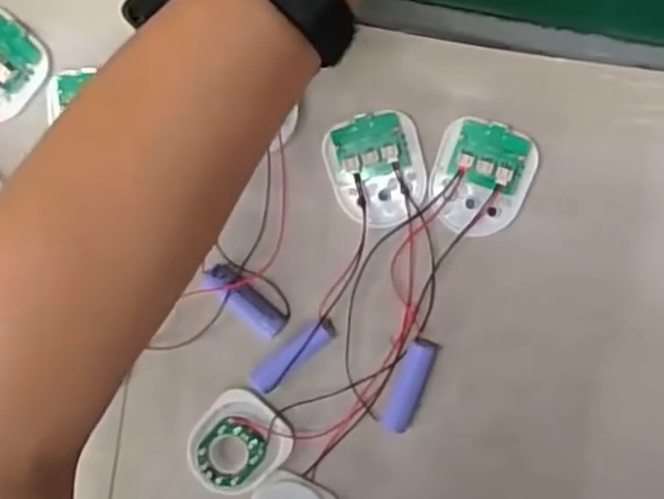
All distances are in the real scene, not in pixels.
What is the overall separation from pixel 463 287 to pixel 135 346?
17.1cm

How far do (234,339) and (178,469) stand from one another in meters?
0.08

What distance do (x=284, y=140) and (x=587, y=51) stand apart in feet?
0.52

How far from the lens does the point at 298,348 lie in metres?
0.40

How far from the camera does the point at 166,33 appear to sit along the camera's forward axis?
26.1 centimetres

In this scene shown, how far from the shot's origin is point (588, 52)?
1.179 ft

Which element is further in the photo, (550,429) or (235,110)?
(550,429)

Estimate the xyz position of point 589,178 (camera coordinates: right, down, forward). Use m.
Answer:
(0.127, -0.035, 0.355)

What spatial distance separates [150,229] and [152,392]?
191 millimetres

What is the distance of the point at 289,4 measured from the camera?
25.7cm

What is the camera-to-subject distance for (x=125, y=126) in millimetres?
256

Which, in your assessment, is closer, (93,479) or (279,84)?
(279,84)

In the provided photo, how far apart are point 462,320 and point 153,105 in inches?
7.90

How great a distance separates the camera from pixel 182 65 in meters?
0.26

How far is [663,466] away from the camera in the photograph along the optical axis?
0.39 metres

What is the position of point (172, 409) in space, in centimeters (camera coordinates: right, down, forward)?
(-8.8, 8.9, 42.1)

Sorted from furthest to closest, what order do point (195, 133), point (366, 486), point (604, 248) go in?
point (366, 486), point (604, 248), point (195, 133)

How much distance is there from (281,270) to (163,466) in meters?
0.13

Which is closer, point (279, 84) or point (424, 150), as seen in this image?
point (279, 84)

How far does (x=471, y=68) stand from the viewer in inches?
14.31

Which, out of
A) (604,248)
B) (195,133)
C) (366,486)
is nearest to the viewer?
(195,133)

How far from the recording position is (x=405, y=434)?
400 millimetres

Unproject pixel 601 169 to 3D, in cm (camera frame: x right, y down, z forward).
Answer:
(13.2, -3.9, 35.2)
